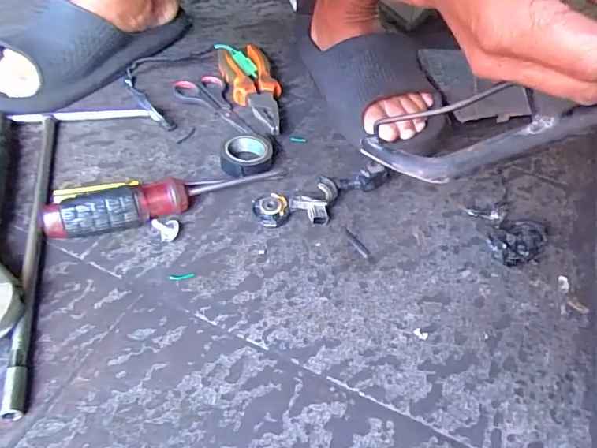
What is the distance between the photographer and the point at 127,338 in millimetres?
300

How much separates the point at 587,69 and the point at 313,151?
27.8 cm

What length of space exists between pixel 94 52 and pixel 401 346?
41.0 centimetres

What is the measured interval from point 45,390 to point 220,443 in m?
0.11

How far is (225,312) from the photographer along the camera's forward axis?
32.1 centimetres

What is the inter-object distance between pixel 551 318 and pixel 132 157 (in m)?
0.37

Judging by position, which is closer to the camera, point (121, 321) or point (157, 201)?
point (121, 321)

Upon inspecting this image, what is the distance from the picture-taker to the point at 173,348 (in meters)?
0.30

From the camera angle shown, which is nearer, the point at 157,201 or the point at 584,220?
the point at 157,201

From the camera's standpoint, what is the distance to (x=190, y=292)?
1.082 ft

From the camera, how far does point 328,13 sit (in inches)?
19.90

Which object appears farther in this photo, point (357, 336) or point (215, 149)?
point (215, 149)

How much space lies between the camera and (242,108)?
49.1cm

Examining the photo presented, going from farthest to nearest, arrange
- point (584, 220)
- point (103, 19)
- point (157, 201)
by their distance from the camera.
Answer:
point (103, 19) > point (584, 220) > point (157, 201)

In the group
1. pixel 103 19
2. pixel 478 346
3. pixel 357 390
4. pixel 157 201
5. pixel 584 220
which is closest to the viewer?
pixel 357 390

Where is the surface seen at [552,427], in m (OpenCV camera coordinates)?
(0.157, 0.126, 0.287)

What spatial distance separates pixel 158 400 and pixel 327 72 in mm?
395

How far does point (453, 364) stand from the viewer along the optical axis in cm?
31.1

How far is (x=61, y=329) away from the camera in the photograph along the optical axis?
0.987 ft

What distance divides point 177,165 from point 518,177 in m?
0.33

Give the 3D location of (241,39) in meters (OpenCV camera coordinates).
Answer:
(-0.075, -0.245, 0.614)

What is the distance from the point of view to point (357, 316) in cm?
33.0

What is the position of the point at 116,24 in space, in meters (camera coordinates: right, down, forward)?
(-0.193, -0.211, 0.489)
